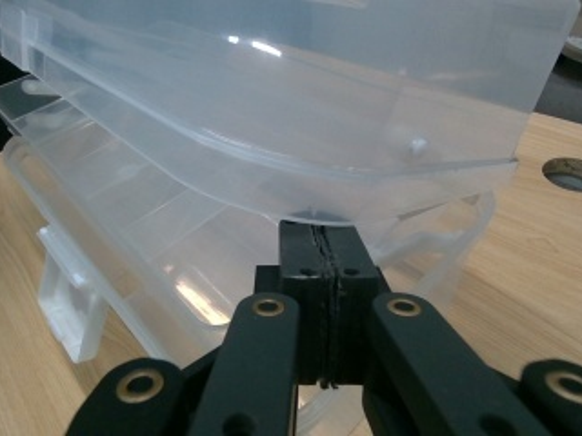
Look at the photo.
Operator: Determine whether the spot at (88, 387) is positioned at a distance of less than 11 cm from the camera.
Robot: No.
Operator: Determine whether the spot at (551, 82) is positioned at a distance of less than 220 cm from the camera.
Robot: Yes.
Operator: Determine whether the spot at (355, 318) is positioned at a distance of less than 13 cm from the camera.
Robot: Yes.
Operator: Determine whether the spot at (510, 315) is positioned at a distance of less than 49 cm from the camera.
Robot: Yes.
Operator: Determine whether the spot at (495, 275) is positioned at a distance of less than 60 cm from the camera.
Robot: Yes.
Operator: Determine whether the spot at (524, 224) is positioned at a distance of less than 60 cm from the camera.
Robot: Yes.
